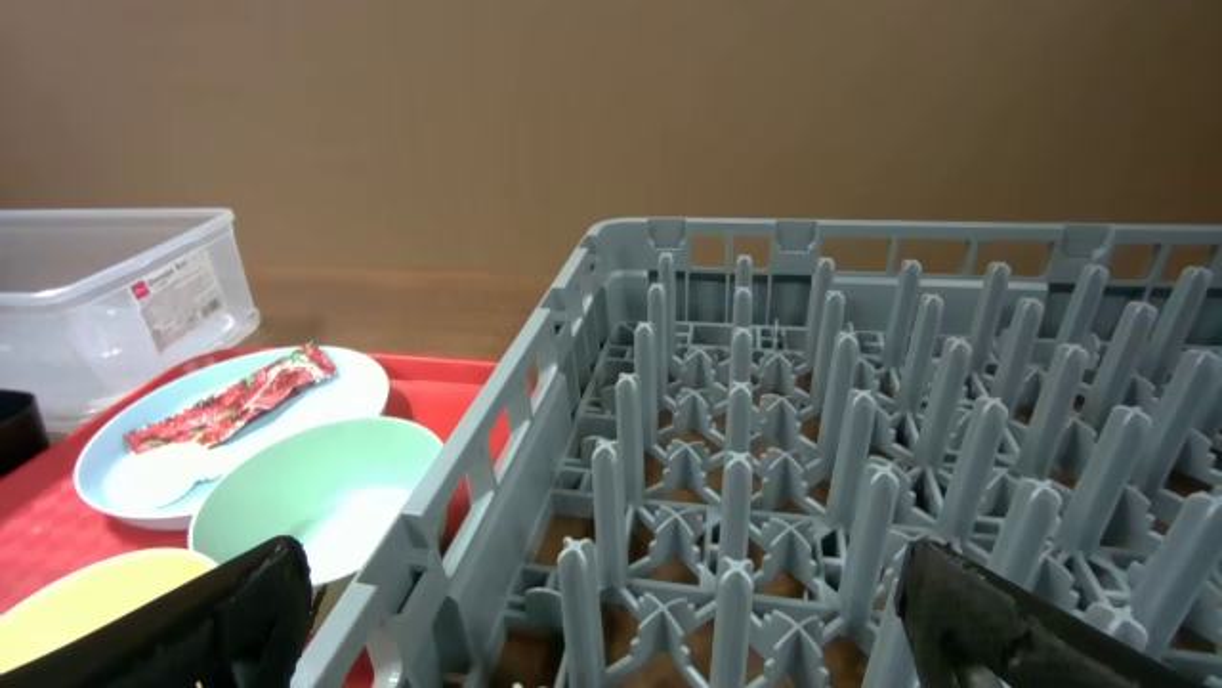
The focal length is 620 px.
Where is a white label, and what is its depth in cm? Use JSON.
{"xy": [176, 293], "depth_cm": 48.3}
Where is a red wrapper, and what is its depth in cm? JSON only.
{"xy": [218, 417], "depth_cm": 41.6}
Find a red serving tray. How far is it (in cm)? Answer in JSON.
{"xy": [58, 536], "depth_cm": 34.4}
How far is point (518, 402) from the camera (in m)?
0.30
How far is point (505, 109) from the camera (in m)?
0.58
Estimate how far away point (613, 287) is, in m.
0.48
